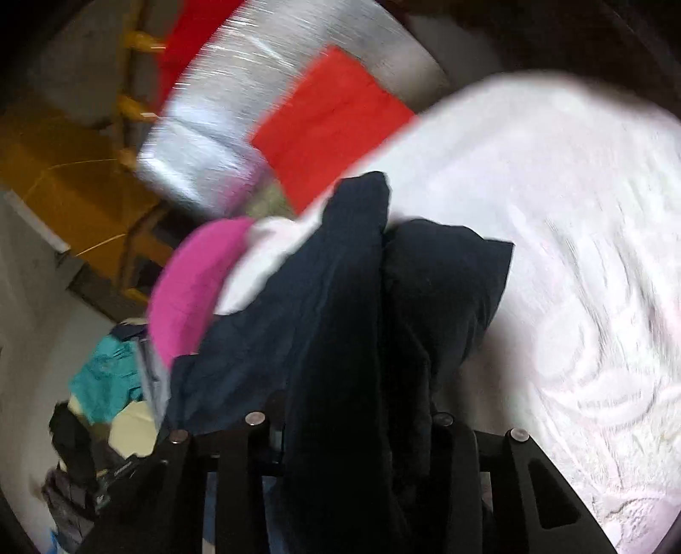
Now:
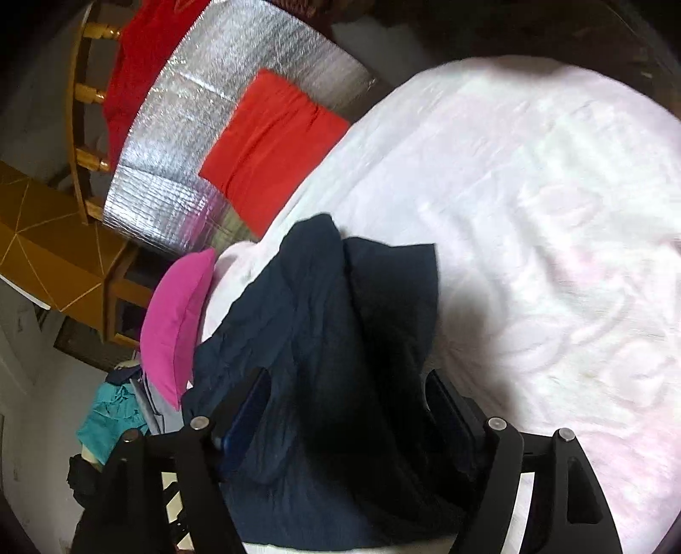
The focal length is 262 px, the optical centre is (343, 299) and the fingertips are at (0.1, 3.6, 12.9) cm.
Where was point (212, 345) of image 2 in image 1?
[234, 321]
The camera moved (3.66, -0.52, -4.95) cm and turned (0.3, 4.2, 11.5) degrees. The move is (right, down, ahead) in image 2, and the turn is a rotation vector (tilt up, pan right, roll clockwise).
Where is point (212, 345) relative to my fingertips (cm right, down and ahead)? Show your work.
In image 1: (234, 321)
Lens distortion: too large to triangulate
Estimated depth ≈ 31.9 cm
Right of the camera ≈ -17.8 cm
Down from the camera ≈ 6.2 cm
Offset = (right, down, depth) - fingertips = (-17.8, 6.2, 31.9) - (0.1, 3.6, 12.9) = (-17.9, 2.6, 19.0) cm
Between the fingers? no
